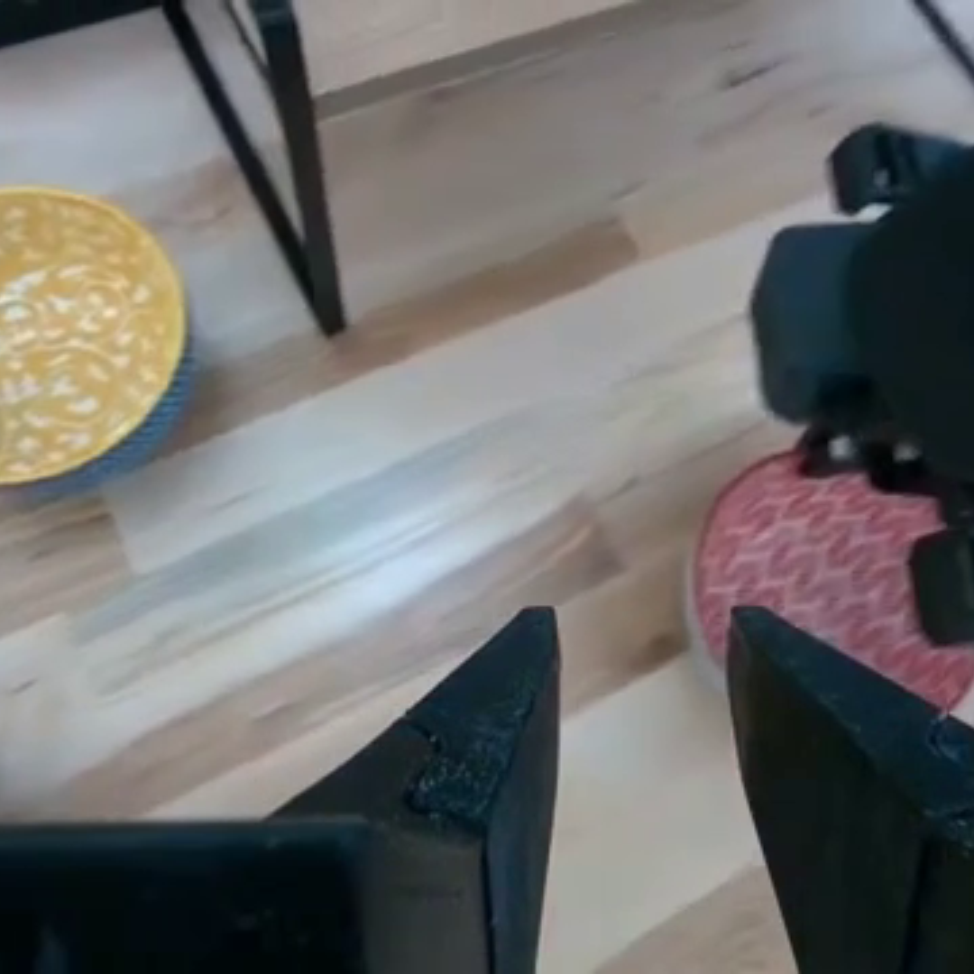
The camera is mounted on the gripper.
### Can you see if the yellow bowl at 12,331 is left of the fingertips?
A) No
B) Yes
B

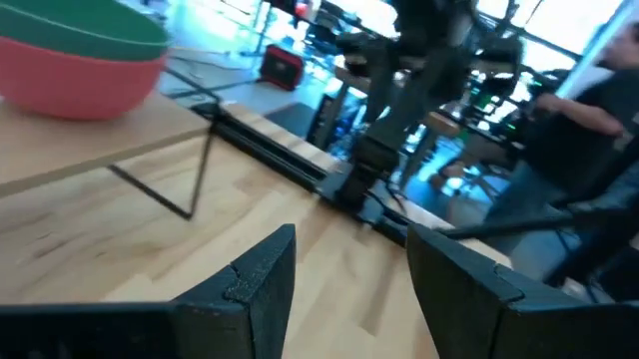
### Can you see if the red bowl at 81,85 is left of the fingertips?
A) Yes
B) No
A

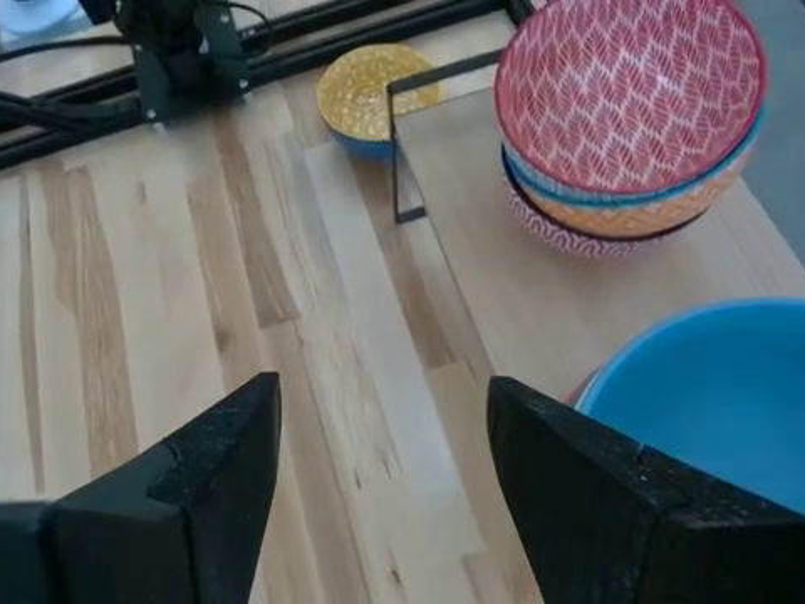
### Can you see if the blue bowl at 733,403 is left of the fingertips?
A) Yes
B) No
B

